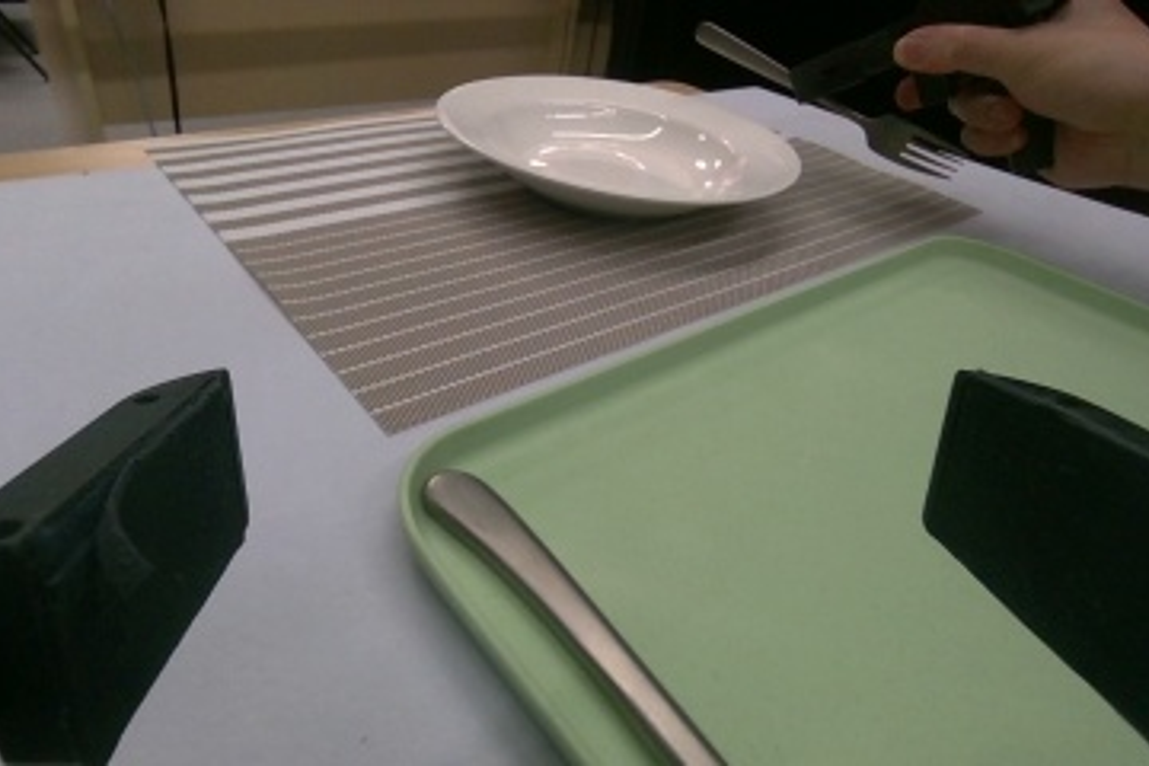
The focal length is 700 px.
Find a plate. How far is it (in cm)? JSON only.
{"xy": [630, 151], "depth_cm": 46.2}
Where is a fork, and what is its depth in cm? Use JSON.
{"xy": [901, 142], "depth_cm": 42.6}
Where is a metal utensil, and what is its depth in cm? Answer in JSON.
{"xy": [467, 505], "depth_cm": 19.5}
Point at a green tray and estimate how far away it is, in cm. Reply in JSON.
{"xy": [716, 473], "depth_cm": 22.7}
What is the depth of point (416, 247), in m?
0.337
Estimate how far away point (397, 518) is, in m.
0.202
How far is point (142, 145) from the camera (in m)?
0.409
